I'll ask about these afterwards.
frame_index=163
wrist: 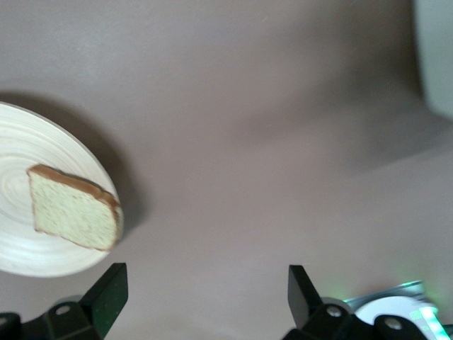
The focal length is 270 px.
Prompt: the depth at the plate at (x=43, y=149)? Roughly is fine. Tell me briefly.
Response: 0.37 metres, roughly.

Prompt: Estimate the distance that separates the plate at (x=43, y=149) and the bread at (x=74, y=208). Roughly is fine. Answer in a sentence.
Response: I get 0.09 metres.

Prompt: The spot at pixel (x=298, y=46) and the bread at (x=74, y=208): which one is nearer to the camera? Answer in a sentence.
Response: The spot at pixel (x=298, y=46) sits closer.

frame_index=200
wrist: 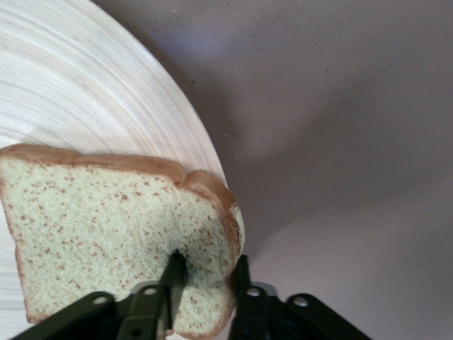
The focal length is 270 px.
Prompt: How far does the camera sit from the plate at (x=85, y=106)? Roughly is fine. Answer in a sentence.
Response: It's 0.14 metres away.

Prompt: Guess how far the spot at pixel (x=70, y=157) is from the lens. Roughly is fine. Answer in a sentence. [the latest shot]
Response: That's 0.15 metres.

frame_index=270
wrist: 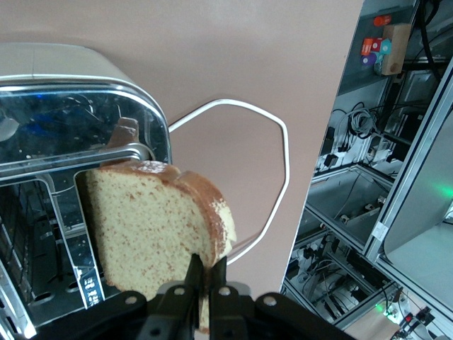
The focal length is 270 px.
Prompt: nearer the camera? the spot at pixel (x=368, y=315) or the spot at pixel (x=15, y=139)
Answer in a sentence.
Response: I'd say the spot at pixel (x=15, y=139).

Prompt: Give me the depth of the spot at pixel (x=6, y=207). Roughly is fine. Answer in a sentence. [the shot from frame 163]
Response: I'd estimate 0.42 metres.

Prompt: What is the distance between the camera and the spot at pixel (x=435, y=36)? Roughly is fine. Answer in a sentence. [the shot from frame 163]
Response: The spot at pixel (x=435, y=36) sits about 0.29 metres away.

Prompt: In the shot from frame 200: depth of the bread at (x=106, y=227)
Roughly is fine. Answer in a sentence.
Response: The bread at (x=106, y=227) sits about 0.15 metres away.

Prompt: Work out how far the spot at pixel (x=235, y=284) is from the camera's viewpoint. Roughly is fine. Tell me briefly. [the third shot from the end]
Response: Estimated at 0.54 metres.

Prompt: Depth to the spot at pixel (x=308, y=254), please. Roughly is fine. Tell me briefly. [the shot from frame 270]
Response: Roughly 2.26 metres.

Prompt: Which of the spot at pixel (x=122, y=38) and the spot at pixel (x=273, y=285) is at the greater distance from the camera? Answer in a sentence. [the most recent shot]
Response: I'd go with the spot at pixel (x=273, y=285).

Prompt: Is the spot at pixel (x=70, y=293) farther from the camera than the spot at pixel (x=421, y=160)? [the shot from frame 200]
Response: No

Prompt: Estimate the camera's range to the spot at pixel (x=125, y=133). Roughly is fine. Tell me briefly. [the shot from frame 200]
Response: About 0.15 metres.

